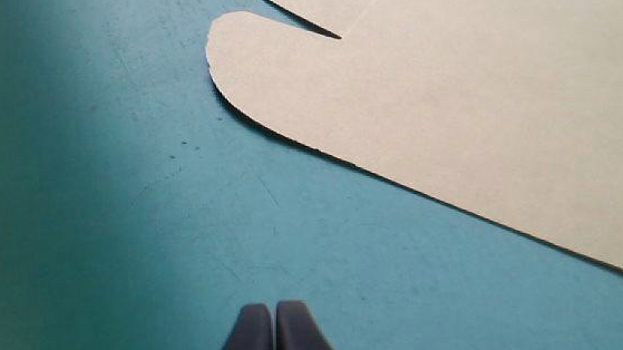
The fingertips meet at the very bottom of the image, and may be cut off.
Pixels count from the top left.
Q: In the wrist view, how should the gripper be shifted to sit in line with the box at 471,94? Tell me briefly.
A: Slide 12.7 cm to the right and 1.1 cm up.
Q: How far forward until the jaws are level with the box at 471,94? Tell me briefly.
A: About 23.9 cm along the axis.
